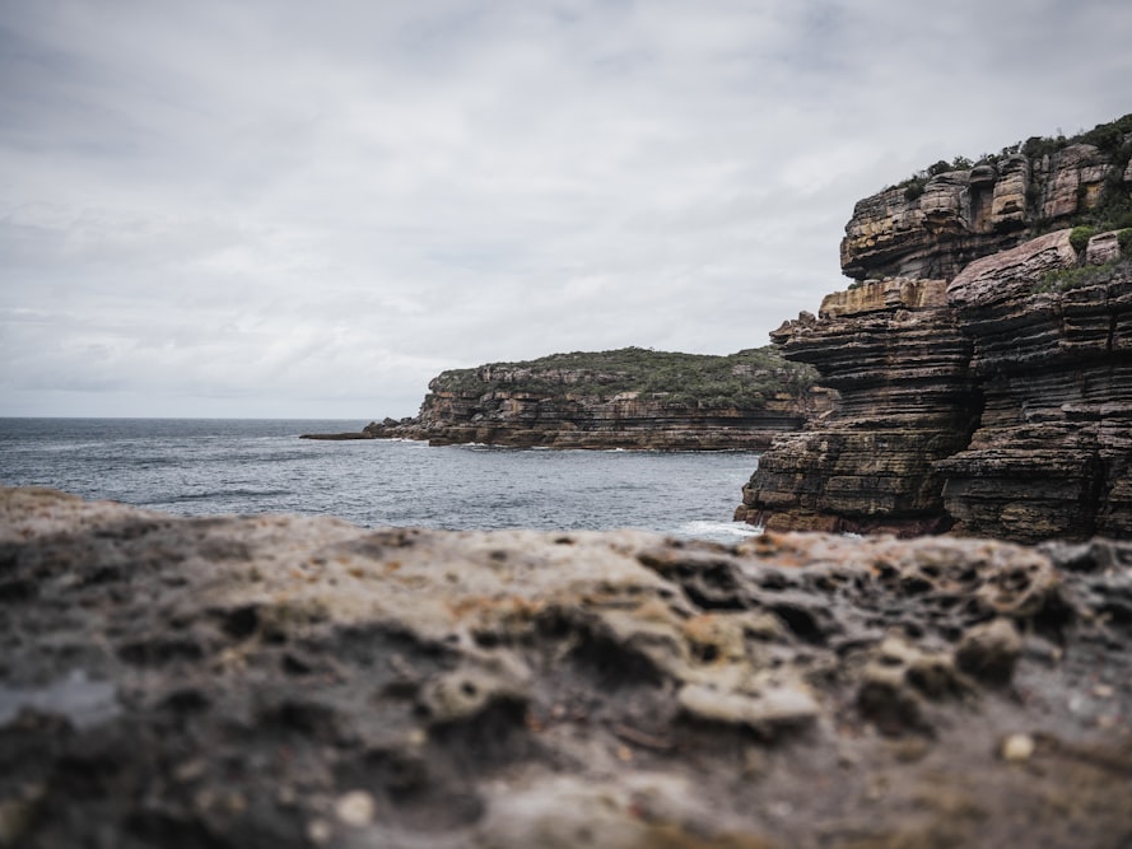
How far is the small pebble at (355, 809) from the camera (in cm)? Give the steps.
Edges: (334, 809), (375, 809)
Actual span ≈ 28.2 cm
Apparent span = 375 - 334 = 41 px
Focal length ≈ 730 px
Distance from the camera = focal length × actual span / apparent span = 730 × 28.2 / 41 = 502.1 cm
